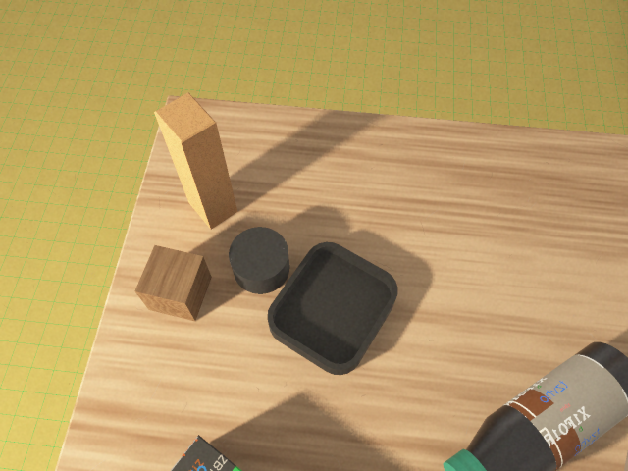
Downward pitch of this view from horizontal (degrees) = 62
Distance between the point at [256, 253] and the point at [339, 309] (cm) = 6.6
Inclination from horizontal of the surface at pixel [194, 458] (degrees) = 0
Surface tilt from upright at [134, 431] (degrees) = 90
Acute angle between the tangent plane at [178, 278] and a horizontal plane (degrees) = 0
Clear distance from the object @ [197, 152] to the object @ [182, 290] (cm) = 3.5
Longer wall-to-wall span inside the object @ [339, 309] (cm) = 6.8
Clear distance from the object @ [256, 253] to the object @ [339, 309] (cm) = 0.5
